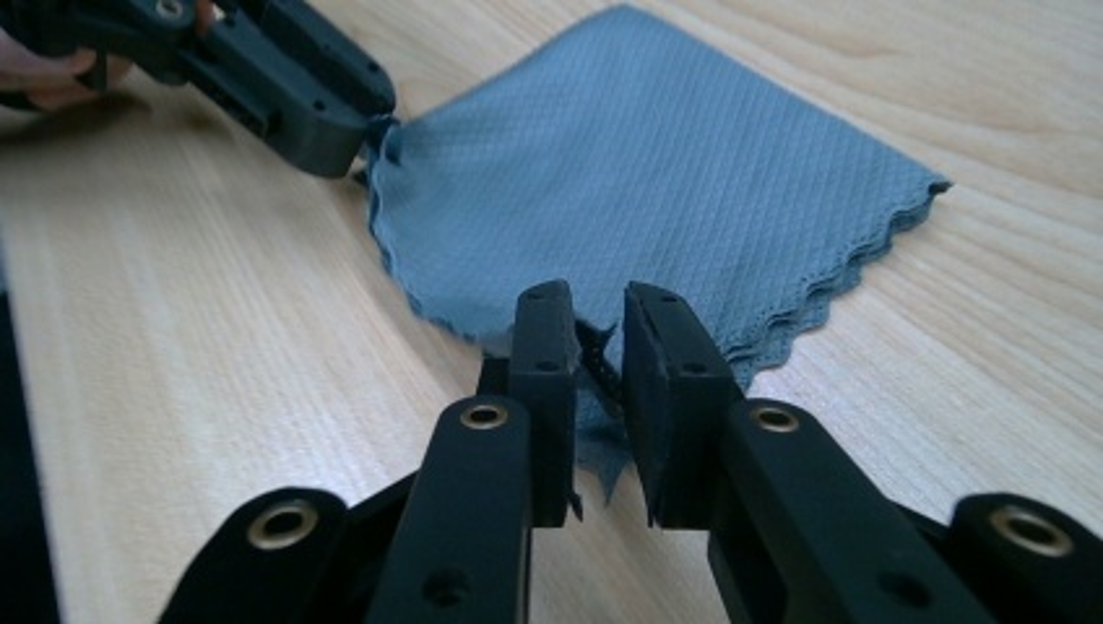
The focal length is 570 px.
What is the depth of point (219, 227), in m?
0.17
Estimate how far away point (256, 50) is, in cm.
12.8
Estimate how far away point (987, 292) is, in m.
0.13
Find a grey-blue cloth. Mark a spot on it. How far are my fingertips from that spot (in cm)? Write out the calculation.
Where the fingertips would meet: at (594, 355), depth ≈ 11.2 cm
Grey-blue cloth: at (630, 162), depth ≈ 16.5 cm
Ahead = object depth - fingertip depth = 16.5 - 11.2 = 5.3 cm
Right of the fingertips ≈ 1.5 cm
Down from the fingertips ≈ -5.2 cm
Total distance = sqrt(ahead^2 + right^2 + down^2) = sqrt(5.3^2 + 1.5^2 + (-5.2)^2) = 7.6 cm
